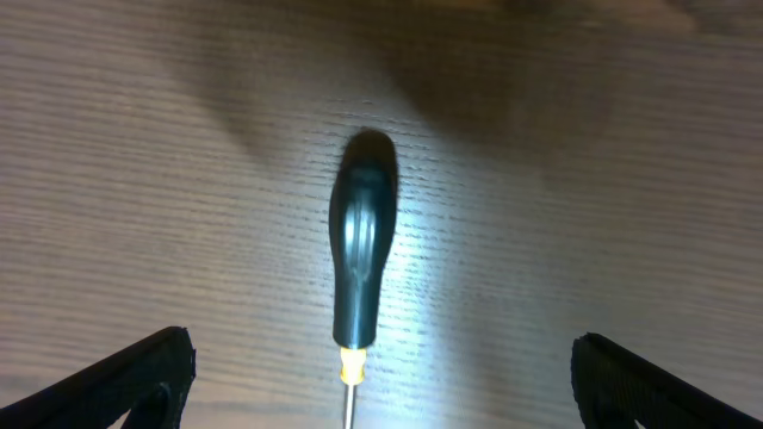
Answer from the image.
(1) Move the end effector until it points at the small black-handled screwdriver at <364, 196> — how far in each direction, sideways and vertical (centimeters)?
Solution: 0.6 cm to the left; 2.1 cm up.
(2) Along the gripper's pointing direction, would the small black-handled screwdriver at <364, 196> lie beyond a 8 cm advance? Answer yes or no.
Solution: No.
